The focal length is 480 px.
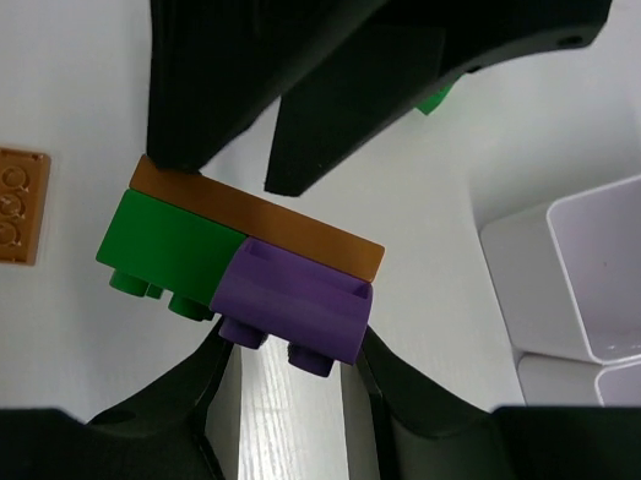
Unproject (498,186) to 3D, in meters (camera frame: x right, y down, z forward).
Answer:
(0.125, -0.037, 0.347)

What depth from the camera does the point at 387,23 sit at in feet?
0.52

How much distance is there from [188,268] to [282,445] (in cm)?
20.9

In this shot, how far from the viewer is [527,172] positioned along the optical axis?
0.35 metres

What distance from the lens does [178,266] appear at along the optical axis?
0.364ft

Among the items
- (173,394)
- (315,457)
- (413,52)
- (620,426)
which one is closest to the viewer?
(620,426)

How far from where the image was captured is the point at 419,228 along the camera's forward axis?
32.7 cm

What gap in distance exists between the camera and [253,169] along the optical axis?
0.30m

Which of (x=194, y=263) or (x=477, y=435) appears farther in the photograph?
(x=194, y=263)

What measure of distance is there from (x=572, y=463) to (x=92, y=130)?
0.30m

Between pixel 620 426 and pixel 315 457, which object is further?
pixel 315 457

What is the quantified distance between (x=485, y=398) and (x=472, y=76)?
226 millimetres

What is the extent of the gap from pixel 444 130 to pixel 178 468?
0.32 m

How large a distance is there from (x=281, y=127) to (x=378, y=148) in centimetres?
16.2

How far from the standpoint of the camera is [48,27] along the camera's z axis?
28.5 cm

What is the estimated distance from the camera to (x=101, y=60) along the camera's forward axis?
0.953ft

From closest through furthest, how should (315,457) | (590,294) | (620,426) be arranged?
(620,426) → (315,457) → (590,294)

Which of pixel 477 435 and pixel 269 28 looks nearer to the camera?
pixel 477 435

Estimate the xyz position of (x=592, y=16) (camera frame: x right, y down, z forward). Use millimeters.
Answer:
(80, -66, 146)

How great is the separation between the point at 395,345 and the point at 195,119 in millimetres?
239

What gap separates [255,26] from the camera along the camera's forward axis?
0.10 metres

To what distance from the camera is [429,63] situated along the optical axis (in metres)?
0.16

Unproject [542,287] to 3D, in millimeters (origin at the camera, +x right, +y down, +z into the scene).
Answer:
(130, 28, 287)
